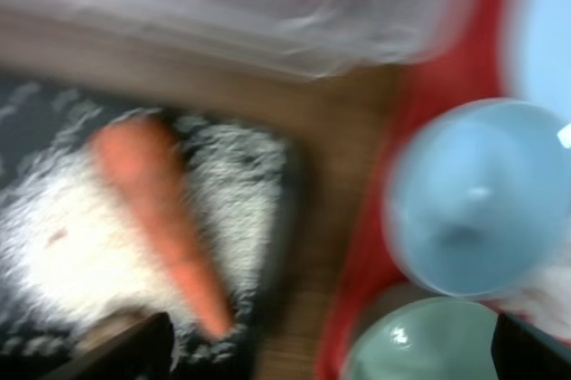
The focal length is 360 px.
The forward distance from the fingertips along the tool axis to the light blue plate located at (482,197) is 0.159 m.
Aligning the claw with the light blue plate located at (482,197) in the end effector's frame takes 0.102 m right and 0.036 m down.
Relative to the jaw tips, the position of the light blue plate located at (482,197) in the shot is higher.
